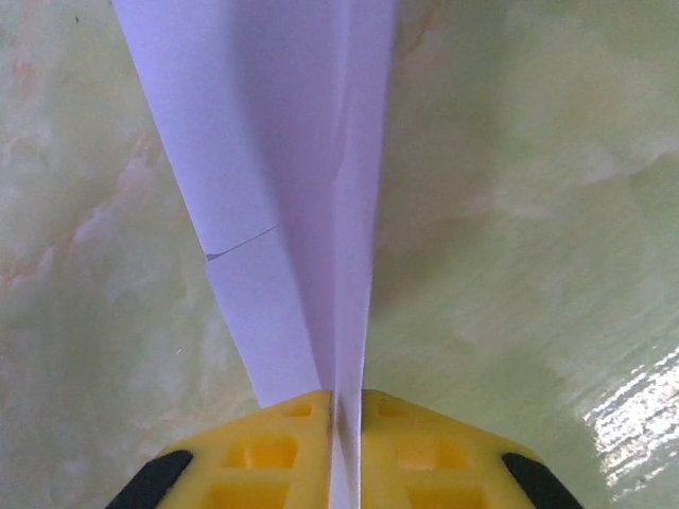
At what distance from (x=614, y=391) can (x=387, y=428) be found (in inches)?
2.00

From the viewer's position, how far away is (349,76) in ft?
0.336

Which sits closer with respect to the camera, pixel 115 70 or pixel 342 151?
pixel 342 151

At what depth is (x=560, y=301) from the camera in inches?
3.49

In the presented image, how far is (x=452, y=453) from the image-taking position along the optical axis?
70mm

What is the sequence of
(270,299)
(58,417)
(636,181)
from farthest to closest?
(58,417)
(270,299)
(636,181)

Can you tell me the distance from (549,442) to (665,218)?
0.052 meters

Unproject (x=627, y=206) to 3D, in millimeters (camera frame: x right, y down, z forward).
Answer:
(59, -10, 85)

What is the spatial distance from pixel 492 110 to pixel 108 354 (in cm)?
12.6

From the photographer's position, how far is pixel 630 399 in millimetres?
85

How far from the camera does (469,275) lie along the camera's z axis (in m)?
0.094

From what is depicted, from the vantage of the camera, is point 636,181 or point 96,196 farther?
point 96,196

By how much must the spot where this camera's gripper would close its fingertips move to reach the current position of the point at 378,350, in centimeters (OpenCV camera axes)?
(0.8, -0.7, 0.5)

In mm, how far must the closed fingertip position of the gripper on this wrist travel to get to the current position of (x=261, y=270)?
36

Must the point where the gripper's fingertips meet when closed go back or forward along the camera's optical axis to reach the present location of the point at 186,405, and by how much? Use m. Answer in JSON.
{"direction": "forward", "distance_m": 0.021}

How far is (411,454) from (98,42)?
0.144 metres

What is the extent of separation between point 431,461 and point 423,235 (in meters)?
0.048

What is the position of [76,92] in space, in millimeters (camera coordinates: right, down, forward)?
(-83, -51, 130)

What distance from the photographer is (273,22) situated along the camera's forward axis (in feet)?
0.354

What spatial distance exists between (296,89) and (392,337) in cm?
6.7

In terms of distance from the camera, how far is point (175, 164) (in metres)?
0.118

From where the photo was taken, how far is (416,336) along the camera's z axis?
0.321ft

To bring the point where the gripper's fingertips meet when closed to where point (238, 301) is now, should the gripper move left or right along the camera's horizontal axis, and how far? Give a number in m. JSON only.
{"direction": "left", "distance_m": 0.028}

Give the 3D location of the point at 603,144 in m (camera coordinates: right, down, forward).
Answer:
(0.055, -0.023, 0.087)

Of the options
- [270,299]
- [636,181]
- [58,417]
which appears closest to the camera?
[636,181]

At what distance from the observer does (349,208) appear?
0.336 feet

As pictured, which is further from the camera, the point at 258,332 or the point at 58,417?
the point at 58,417
